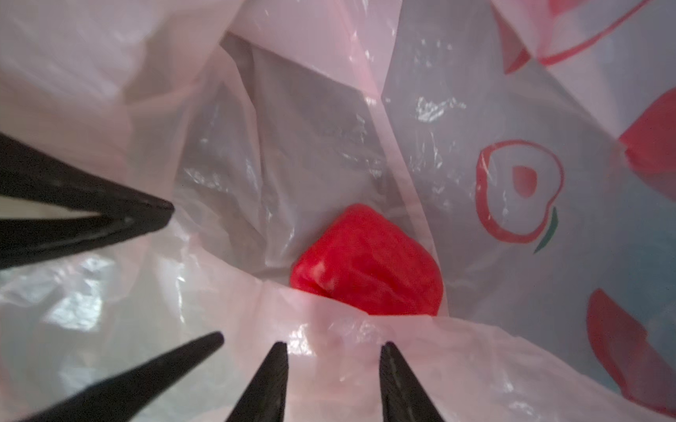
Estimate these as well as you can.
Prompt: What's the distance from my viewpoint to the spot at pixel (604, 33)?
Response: 0.160 meters.

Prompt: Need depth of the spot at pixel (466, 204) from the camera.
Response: 0.169 meters.

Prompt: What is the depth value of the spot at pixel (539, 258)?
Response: 0.168 meters.

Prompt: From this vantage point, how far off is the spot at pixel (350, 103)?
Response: 0.164 meters.

